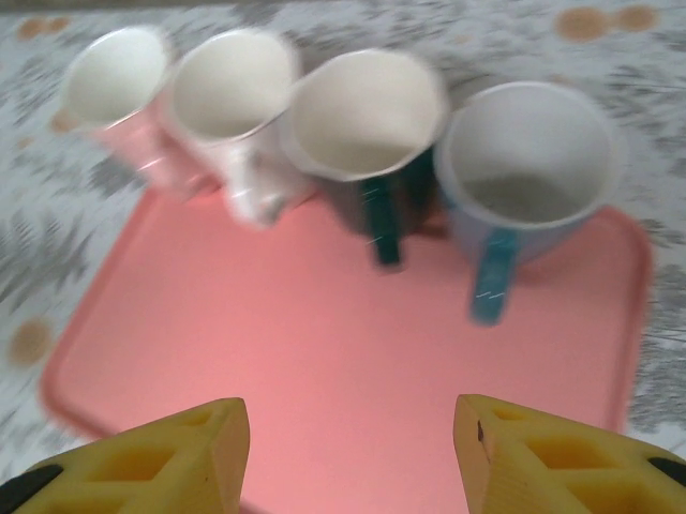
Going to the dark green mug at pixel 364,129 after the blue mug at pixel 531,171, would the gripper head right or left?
left
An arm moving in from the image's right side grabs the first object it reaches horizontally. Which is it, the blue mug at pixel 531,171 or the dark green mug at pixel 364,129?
the blue mug
